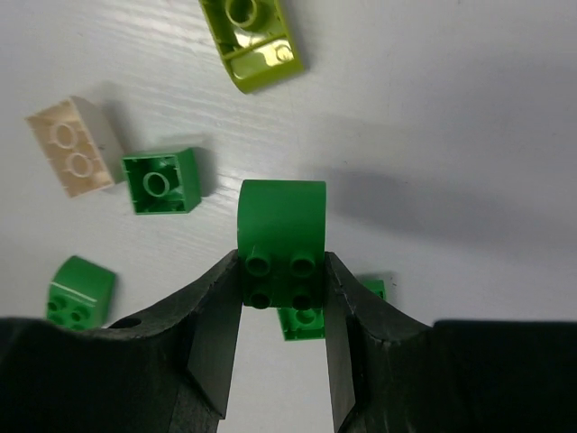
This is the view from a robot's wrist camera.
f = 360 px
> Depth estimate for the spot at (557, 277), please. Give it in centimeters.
That's 18.9 cm.
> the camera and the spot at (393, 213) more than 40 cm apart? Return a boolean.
false
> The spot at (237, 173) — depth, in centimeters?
Approximately 19.3 cm.
